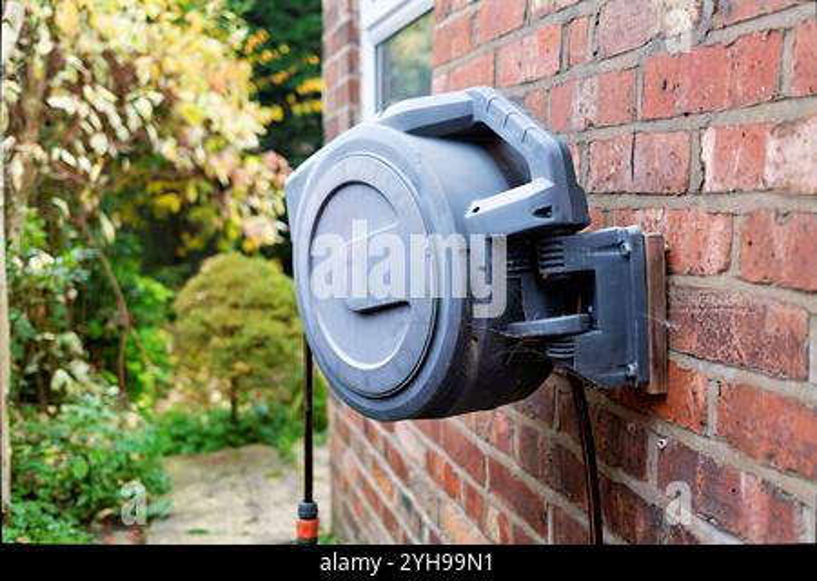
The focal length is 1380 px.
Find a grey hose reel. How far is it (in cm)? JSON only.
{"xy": [480, 211], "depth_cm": 147.6}
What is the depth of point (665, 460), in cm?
151.0
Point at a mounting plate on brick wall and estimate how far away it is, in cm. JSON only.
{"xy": [656, 313], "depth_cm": 148.4}
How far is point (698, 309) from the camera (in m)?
1.452
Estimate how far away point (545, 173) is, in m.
1.449
